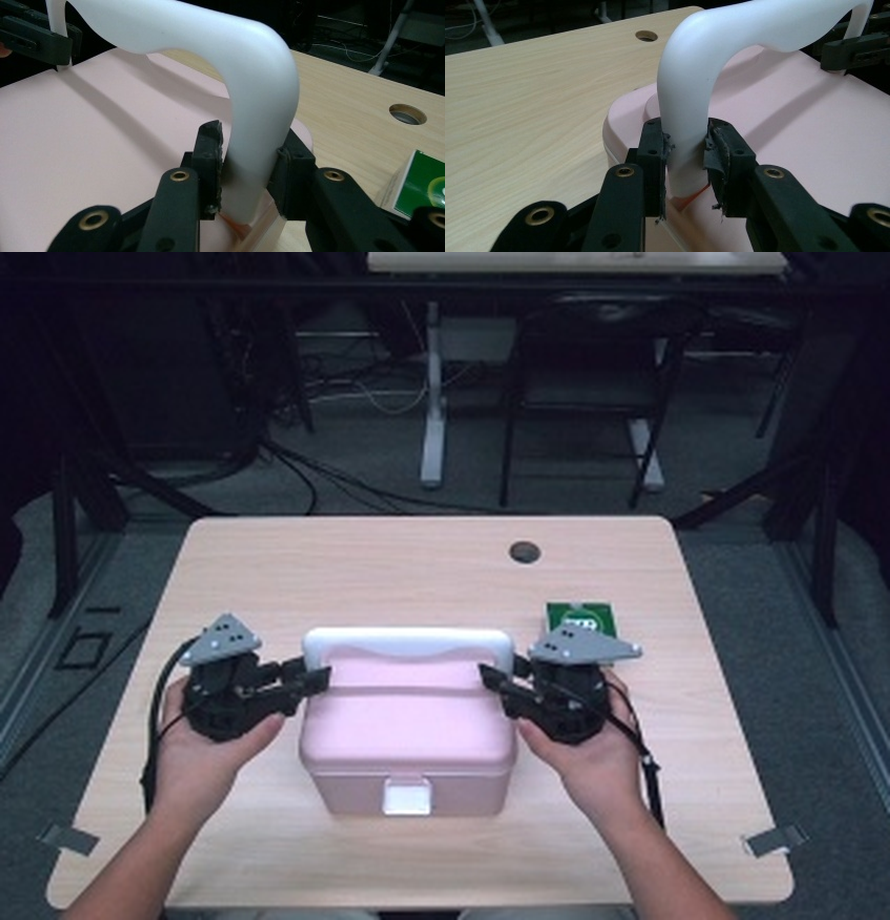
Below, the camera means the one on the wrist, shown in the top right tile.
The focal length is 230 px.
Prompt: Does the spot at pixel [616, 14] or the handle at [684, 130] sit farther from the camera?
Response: The spot at pixel [616, 14] is deeper.

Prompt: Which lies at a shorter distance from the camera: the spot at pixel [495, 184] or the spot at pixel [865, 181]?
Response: The nearer one is the spot at pixel [865, 181].

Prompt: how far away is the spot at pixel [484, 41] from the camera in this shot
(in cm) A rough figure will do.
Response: It's roughly 138 centimetres from the lens.

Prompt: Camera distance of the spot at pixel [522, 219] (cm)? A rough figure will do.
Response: Depth: 6 centimetres.

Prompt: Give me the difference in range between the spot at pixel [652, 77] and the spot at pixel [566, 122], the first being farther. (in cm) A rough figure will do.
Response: 9 centimetres farther.

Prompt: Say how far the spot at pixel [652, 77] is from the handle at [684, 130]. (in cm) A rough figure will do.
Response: Approximately 33 centimetres.

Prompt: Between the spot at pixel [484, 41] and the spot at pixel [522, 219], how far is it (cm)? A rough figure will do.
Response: They're about 180 centimetres apart.

